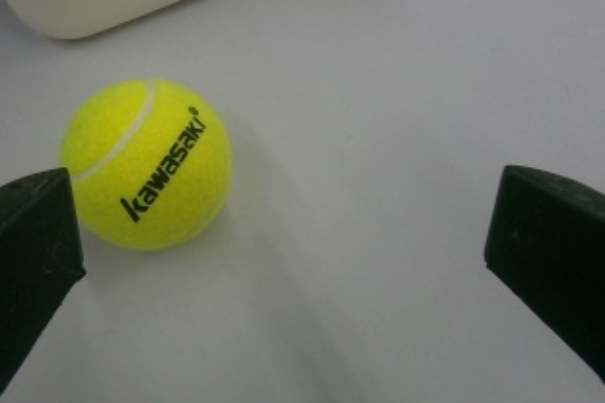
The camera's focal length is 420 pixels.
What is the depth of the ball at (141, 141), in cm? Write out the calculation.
Actual span: about 6.2 cm
Edges: (121, 82), (177, 244)
Apparent span = sqrt((177 - 121)^2 + (244 - 82)^2) = 171 px
Depth = focal length * actual span / apparent span = 420 * 6.2 / 171 = 15.2 cm
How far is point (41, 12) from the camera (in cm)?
22.2
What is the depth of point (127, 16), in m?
0.245
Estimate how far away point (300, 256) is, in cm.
18.6
